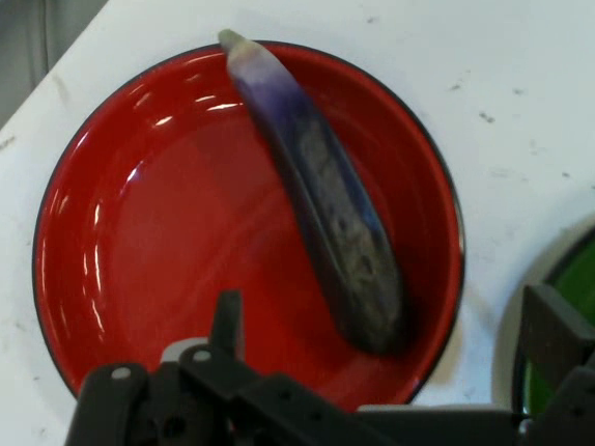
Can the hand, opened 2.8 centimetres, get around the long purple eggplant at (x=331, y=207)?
no
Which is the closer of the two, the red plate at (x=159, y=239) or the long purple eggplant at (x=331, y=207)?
the long purple eggplant
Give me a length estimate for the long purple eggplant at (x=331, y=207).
18.4 centimetres
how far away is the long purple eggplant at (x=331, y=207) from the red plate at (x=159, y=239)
11.8 centimetres
